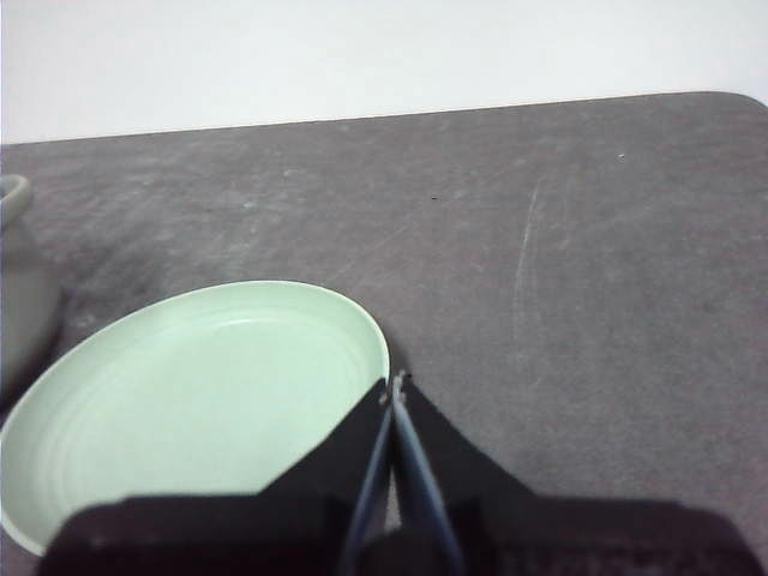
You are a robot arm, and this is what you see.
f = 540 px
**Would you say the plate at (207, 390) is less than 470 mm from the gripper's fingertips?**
yes

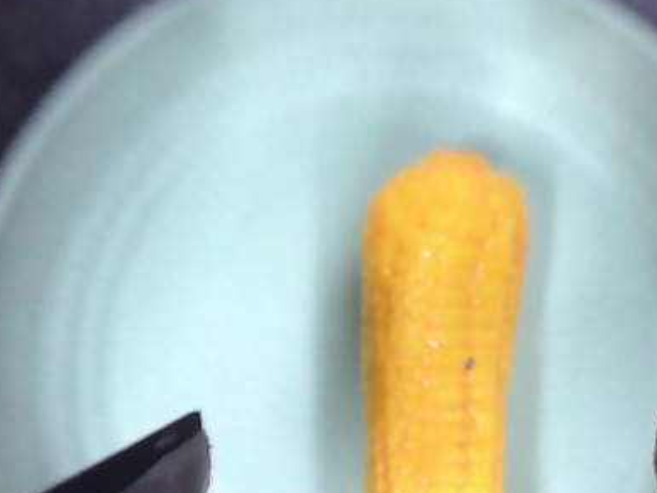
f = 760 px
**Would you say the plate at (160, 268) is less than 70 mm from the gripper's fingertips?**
no

